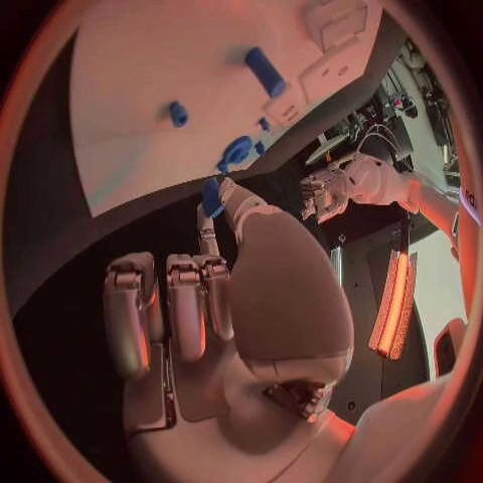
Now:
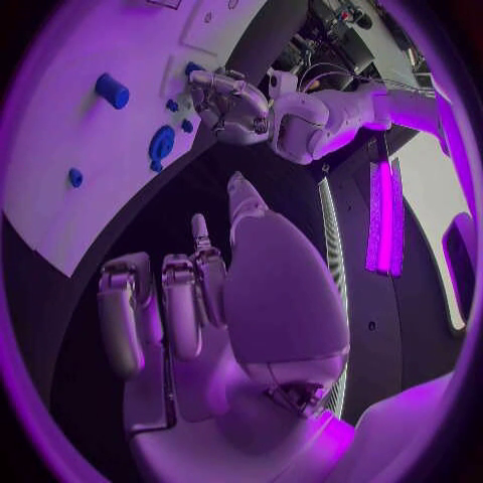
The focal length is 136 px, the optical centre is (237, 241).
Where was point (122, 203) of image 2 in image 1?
[179, 181]
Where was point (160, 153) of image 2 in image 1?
[235, 158]
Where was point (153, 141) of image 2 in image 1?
[234, 143]
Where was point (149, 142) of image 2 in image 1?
[230, 141]
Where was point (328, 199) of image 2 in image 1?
[338, 269]
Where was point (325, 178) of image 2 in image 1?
[339, 248]
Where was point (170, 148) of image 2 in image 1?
[243, 158]
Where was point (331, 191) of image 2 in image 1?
[342, 263]
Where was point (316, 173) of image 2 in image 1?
[333, 240]
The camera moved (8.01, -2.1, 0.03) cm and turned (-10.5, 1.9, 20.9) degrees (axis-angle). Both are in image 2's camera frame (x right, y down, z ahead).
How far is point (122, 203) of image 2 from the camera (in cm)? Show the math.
Match in image 1: (179, 181)
Lens distortion: too large to triangulate
Depth by eye ≈ 20.0 cm
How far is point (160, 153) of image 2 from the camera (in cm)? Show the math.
Match in image 1: (235, 158)
Lens distortion: too large to triangulate
Depth by eye ≈ 21.1 cm
